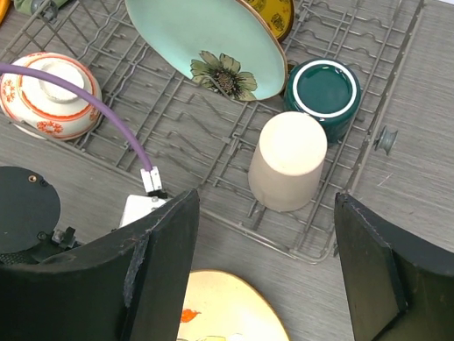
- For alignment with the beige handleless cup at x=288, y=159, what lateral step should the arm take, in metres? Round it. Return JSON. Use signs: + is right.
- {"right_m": 0.02}
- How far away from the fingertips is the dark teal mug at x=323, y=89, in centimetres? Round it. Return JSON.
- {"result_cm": 25}
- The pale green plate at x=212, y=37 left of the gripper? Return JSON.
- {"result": true}
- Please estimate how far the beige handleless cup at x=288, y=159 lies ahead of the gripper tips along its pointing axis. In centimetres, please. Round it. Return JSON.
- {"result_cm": 11}
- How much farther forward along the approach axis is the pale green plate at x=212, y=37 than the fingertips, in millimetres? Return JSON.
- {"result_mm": 277}
